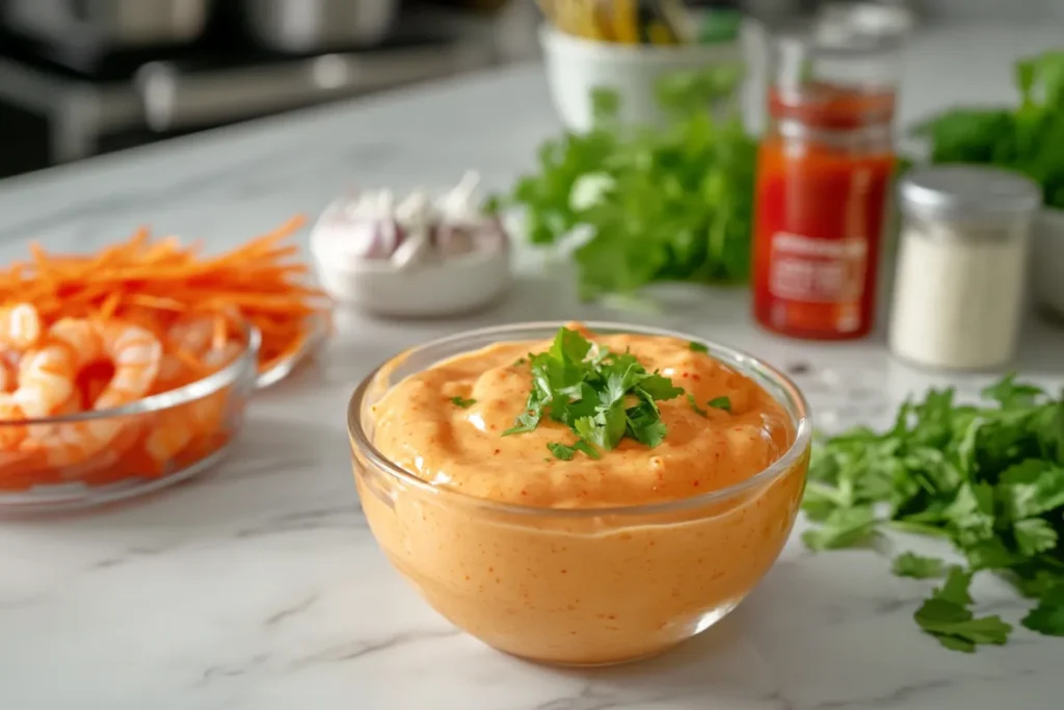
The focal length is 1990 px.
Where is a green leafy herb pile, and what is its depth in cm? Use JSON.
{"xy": [652, 190], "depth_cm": 88.3}
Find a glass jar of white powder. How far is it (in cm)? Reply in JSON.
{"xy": [961, 265], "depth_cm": 79.3}
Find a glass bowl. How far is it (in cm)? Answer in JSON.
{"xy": [578, 549], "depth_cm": 59.1}
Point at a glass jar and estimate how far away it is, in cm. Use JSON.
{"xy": [824, 181], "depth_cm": 81.8}
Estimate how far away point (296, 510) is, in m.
0.71
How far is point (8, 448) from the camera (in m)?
0.68
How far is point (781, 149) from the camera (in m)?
0.83
